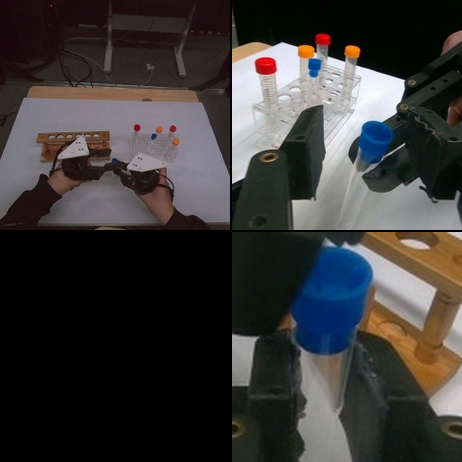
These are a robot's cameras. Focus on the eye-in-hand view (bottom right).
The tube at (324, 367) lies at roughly 8.1 centimetres from the camera.
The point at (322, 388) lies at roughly 8.5 centimetres from the camera.
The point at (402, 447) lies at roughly 7.8 centimetres from the camera.
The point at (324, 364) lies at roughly 8.0 centimetres from the camera.
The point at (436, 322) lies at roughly 24.0 centimetres from the camera.
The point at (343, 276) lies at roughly 6.8 centimetres from the camera.
